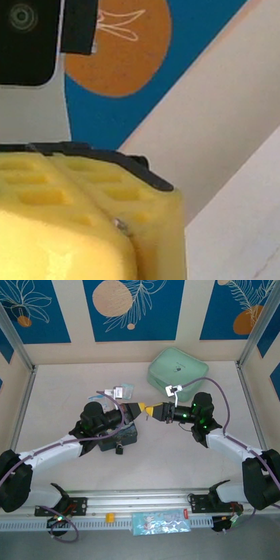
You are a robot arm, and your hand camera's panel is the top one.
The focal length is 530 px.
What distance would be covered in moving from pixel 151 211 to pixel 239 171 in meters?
0.62

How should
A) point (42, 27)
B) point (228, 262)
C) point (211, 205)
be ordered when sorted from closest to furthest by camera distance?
point (42, 27) < point (228, 262) < point (211, 205)

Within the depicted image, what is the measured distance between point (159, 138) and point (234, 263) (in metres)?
0.24

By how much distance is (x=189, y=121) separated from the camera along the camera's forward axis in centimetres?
75.8

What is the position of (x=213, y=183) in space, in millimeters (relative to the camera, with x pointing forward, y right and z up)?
(785, 108, -66)

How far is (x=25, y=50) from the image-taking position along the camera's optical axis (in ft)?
0.54

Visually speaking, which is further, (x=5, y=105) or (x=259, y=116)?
(x=259, y=116)

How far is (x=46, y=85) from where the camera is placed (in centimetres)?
17.1

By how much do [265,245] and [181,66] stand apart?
0.29 meters

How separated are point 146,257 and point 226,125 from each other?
69.0 cm

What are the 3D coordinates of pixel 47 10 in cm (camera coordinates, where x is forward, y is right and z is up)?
(16.4, -2.8, 3.9)

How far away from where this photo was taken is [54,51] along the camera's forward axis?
16.9 centimetres

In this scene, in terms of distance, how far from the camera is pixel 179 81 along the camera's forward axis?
744 millimetres

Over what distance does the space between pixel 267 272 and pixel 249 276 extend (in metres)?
0.03

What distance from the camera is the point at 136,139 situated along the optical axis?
2.466 feet

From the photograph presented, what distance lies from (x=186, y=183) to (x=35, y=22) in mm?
631

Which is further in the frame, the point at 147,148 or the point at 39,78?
the point at 147,148

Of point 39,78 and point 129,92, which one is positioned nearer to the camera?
point 39,78

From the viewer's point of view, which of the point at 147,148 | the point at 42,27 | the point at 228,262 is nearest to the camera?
the point at 42,27

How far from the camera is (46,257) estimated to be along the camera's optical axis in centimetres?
9.1

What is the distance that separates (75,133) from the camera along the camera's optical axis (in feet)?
2.42

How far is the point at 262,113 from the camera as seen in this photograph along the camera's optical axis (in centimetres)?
77.2

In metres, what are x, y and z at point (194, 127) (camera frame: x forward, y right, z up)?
(0.761, 0.077, 0.017)
